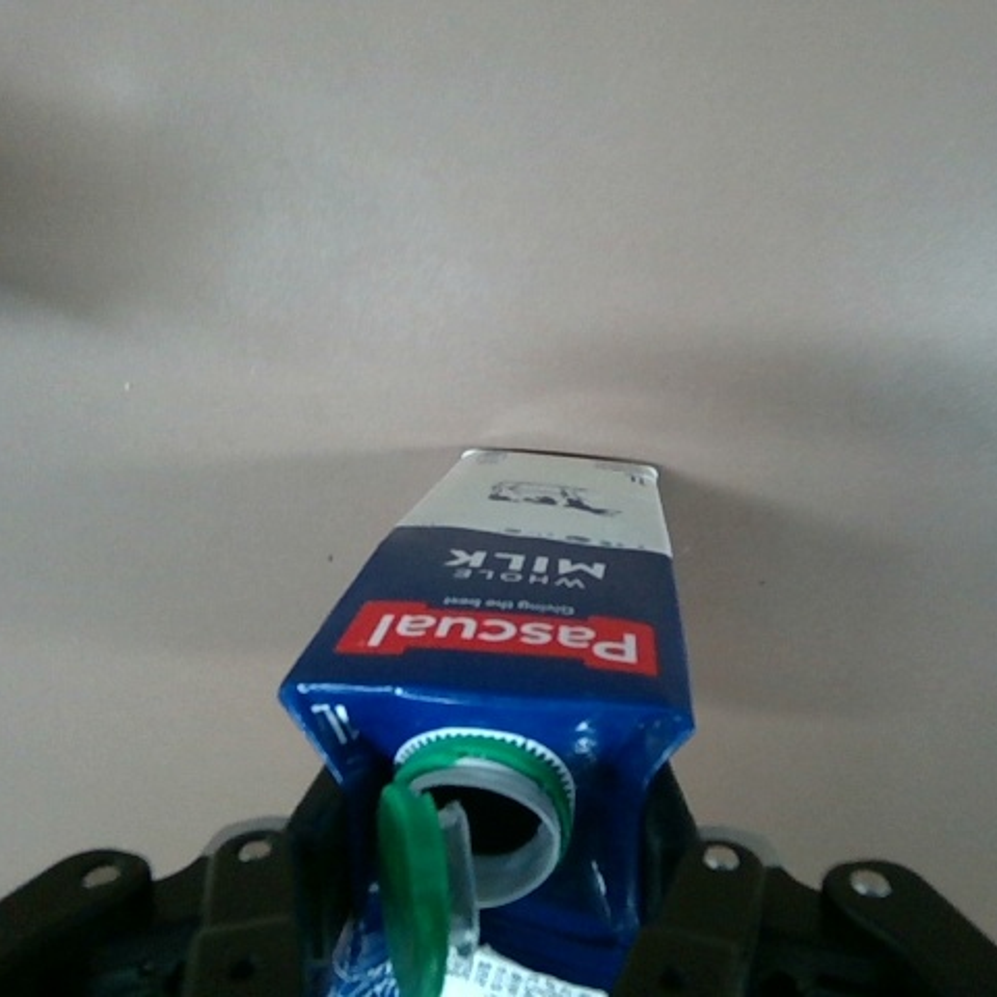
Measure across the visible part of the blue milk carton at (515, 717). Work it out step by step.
Real span ≈ 6.3 cm
Endpoints: (293, 715), (692, 720)
Span in pixels = √((692 - 293)² + (720 - 715)²) = 399 px
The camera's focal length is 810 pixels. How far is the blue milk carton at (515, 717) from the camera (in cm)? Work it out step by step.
Distance from the camera = focal length × real span / span in pixels = 810 × 6.3 / 399 = 12.8 cm
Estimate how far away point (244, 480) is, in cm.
32.1
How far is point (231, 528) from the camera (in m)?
0.33
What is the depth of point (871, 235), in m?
0.29
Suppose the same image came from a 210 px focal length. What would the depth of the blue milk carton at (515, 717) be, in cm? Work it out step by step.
Distance from the camera = focal length × real span / span in pixels = 210 × 6.3 / 399 = 3.3 cm
